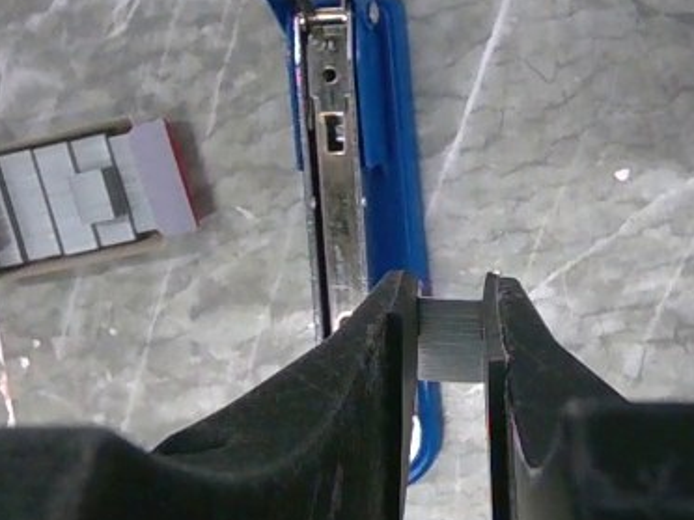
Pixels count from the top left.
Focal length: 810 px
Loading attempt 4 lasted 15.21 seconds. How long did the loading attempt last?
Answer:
15.21 seconds
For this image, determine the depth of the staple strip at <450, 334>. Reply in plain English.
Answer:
Looking through the camera, the staple strip at <450, 334> is about 15.6 centimetres away.
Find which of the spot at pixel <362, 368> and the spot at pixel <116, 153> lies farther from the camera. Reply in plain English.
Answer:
Comparing how far the spot at pixel <362, 368> and the spot at pixel <116, 153> are from the camera, the farther is the spot at pixel <116, 153>.
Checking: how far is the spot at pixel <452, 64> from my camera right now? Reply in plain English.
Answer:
In camera coordinates, the spot at pixel <452, 64> has a depth of 23.3 centimetres.
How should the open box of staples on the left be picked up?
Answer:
Grip it gently by its sides and keep it level so the staples don't slide out.
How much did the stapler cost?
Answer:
Can't tell from the photo.
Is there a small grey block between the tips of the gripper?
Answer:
Yes, there is.
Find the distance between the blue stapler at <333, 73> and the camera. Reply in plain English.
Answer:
The distance between the lens and the blue stapler at <333, 73> is 21.7 centimetres.
